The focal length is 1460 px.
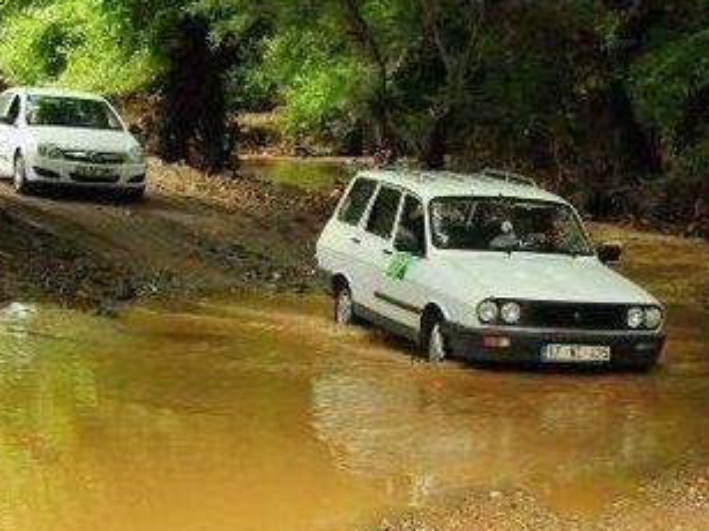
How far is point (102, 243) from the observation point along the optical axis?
1957cm

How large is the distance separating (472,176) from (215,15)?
41.2 feet

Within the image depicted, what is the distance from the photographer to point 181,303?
16.6m

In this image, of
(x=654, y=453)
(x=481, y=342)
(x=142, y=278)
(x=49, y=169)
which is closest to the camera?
(x=654, y=453)

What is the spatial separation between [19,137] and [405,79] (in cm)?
655

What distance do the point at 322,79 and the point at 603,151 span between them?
623 centimetres

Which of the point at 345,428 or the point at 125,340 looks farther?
the point at 125,340

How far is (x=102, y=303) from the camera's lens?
16008mm

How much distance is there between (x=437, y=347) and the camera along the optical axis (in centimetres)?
1236

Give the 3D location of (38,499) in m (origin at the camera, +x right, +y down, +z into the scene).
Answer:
(-1.79, 1.32, 8.19)

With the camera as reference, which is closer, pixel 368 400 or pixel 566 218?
pixel 368 400

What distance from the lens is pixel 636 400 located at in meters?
11.5

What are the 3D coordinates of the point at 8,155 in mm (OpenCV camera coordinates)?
(-5523, -1748, 23162)

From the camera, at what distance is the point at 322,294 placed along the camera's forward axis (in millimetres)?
18072

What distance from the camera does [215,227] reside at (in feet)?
73.0

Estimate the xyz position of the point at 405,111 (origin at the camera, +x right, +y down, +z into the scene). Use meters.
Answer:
(0.87, -2.64, 25.07)

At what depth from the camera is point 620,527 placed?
25.9 feet

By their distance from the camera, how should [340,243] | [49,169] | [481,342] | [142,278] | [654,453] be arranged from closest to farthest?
[654,453] → [481,342] → [340,243] → [142,278] → [49,169]

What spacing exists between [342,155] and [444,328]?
27937 millimetres

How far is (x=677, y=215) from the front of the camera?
2520cm

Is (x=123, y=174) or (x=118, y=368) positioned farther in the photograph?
(x=123, y=174)

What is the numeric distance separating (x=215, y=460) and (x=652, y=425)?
3350 mm

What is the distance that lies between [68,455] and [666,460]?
388 centimetres
